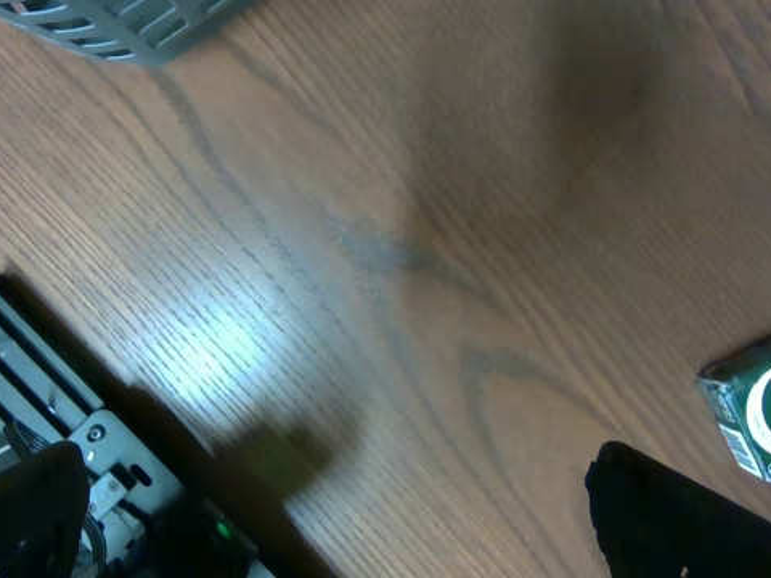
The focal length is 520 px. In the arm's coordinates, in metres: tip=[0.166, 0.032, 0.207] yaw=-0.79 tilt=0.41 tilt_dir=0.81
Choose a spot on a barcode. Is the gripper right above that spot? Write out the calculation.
Barcode: at (738, 443)
Going straight down, the gripper lands at: (337, 326)
Error right in the picture ≈ 0.231 m
Error up in the picture ≈ -0.064 m
Picture right, in the arm's axes = (cos(yaw), sin(yaw)) = (cos(-0.79), sin(-0.79)) = (0.704, -0.710)
Picture up, in the arm's axes = (-sin(yaw), cos(yaw)) = (0.710, 0.704)
Move = error right * picture right + error up * picture up = 0.231 * (0.704, -0.710) + (-0.064) * (0.710, 0.704) = (0.117, -0.209) m
Goal = tip + move = (0.166, 0.032) + (0.117, -0.209) = (0.283, -0.177) m
Distance to move = sqrt(0.117^2 + (-0.209)^2) = 0.240 m
Lined up (within 0.02 m)? 0.240 >= 0.02, so no
